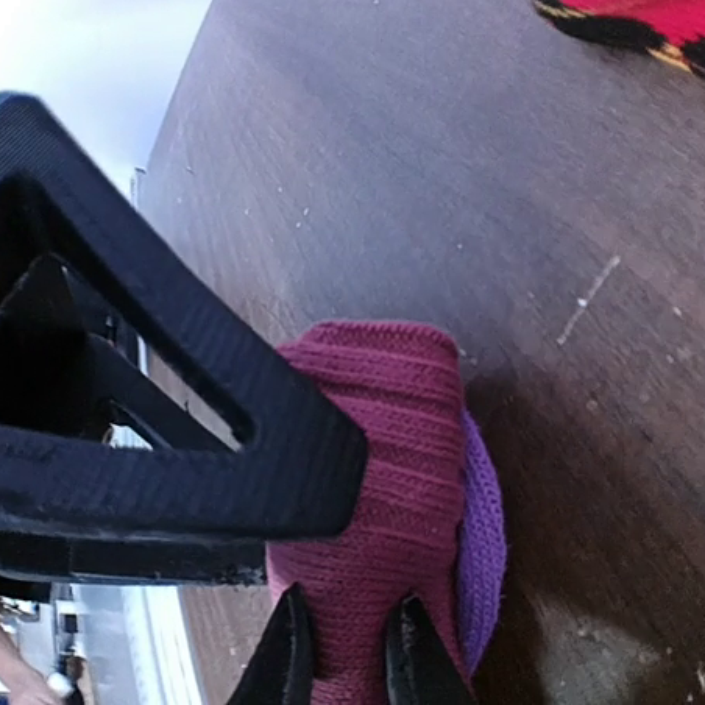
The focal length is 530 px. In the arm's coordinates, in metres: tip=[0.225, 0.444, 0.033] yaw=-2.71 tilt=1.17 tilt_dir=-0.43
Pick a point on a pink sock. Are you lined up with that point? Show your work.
Pink sock: pixel (406, 471)
Going straight down, the gripper lands at: (428, 599)
Error right in the picture: about 0.023 m, after correcting for the viewing angle (in raw pixels, the point is left of the landing spot)
Error up in the picture: about 0.026 m
Picture right, in the arm's axes = (cos(yaw), sin(yaw)) = (cos(-2.71), sin(-2.71)) = (-0.908, -0.418)
Picture up, in the arm's axes = (-sin(yaw), cos(yaw)) = (0.418, -0.908)
Move = error right * picture right + error up * picture up = 0.023 * (-0.908, -0.418) + 0.026 * (0.418, -0.908) = (-0.010, -0.033) m
Goal = tip + move = (0.225, 0.444) + (-0.010, -0.033) = (0.215, 0.411) m
Distance to move = sqrt((-0.010)^2 + (-0.033)^2) = 0.034 m
Lined up (within 0.02 m)? 0.034 >= 0.02, so no
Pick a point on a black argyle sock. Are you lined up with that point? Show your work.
Black argyle sock: pixel (687, 11)
Going straight down, the gripper lands at: (428, 599)
Error right in the picture: about 0.085 m
Error up in the picture: about 0.082 m
Picture right, in the arm's axes = (cos(yaw), sin(yaw)) = (cos(-2.71), sin(-2.71)) = (-0.908, -0.418)
Picture up, in the arm's axes = (-sin(yaw), cos(yaw)) = (0.418, -0.908)
Move = error right * picture right + error up * picture up = 0.085 * (-0.908, -0.418) + 0.082 * (0.418, -0.908) = (-0.043, -0.110) m
Goal = tip + move = (0.225, 0.444) + (-0.043, -0.110) = (0.182, 0.334) m
Distance to move = sqrt((-0.043)^2 + (-0.110)^2) = 0.118 m
Lined up (within 0.02 m)? 0.118 >= 0.02, so no
